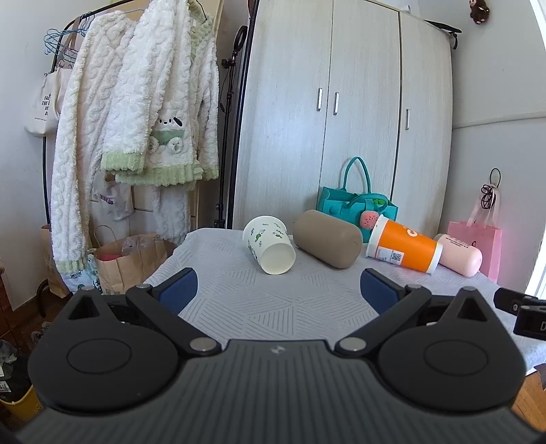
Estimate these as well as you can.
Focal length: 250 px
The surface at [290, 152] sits 0.999 m from the camera.
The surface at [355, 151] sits 1.018 m from the camera.
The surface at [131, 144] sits 0.513 m from the camera.
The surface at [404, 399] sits 0.038 m from the camera.
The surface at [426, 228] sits 1.136 m from the camera.
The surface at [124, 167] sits 0.516 m from the camera.
